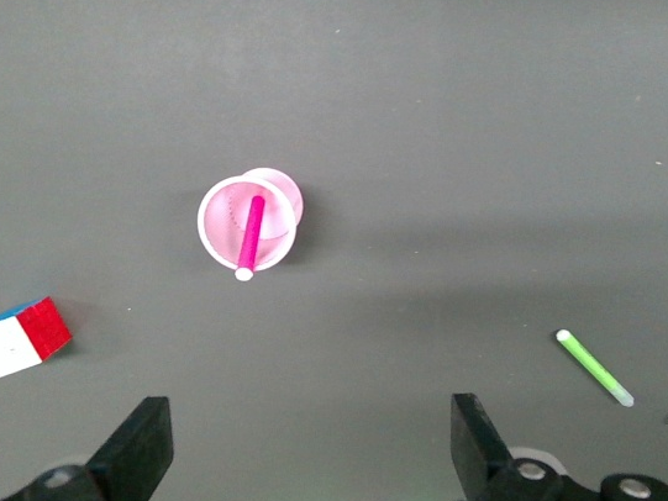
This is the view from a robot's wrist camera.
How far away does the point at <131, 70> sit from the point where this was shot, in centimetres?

The point at <131, 70> sits about 50 centimetres away.

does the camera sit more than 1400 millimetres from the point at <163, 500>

No.

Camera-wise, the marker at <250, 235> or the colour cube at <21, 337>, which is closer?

Going with the marker.

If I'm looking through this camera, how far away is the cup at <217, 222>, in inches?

Close to 19 inches.

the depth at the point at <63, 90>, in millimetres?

About 507 millimetres.

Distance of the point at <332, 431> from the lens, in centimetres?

Roughly 61 centimetres.

